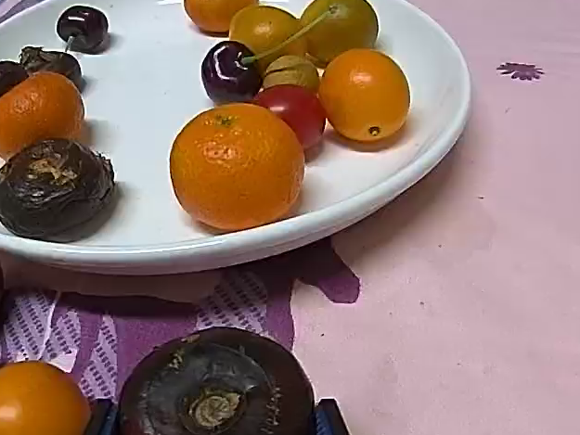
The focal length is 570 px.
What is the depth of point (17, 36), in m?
0.298
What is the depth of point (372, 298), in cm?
18.3
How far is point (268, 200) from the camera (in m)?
0.181
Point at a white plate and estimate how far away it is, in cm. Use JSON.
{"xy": [145, 89], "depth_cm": 27.7}
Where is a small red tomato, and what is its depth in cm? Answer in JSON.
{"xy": [289, 101], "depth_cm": 21.1}
